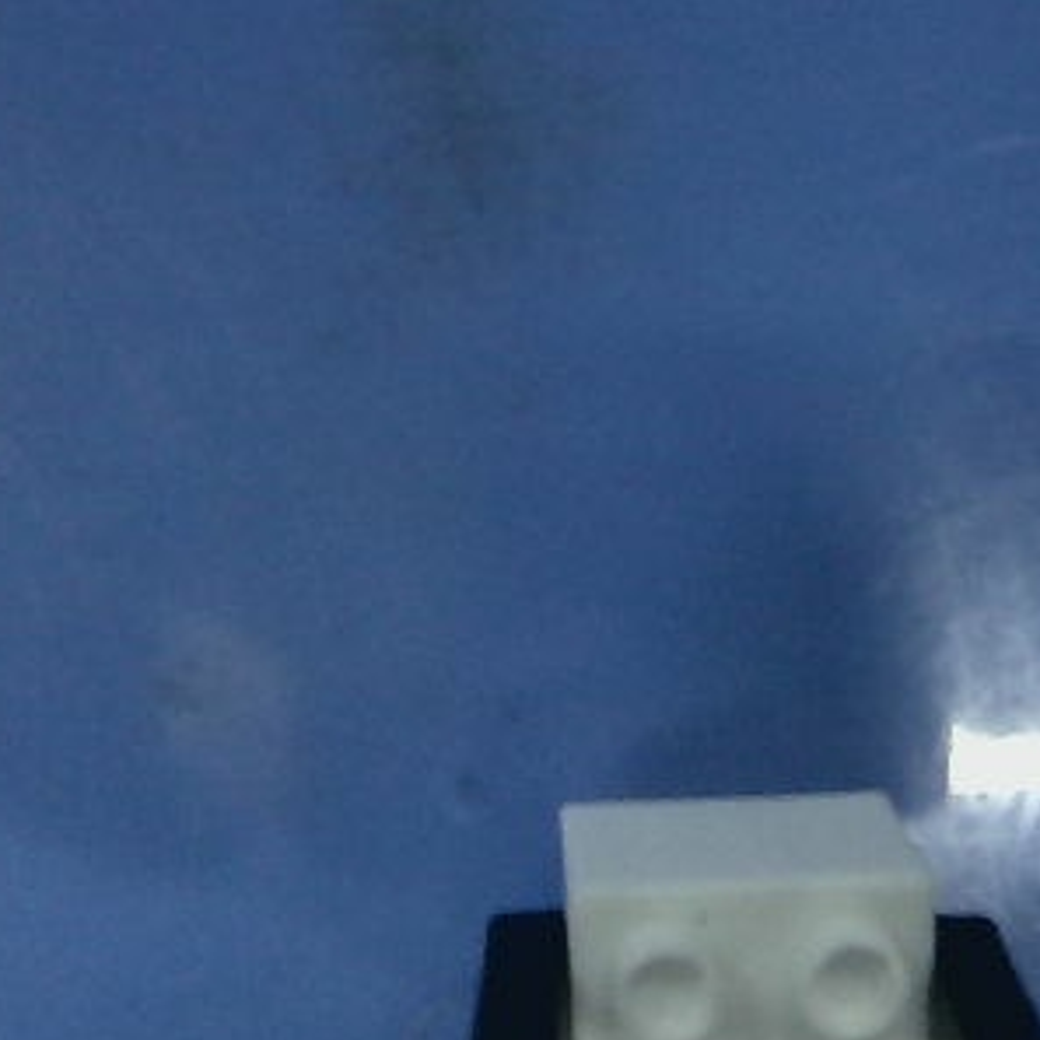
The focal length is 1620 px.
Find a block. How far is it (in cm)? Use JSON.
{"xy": [751, 936], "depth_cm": 14.1}
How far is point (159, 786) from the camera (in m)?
0.161
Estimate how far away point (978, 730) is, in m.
0.168
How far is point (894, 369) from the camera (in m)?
0.161
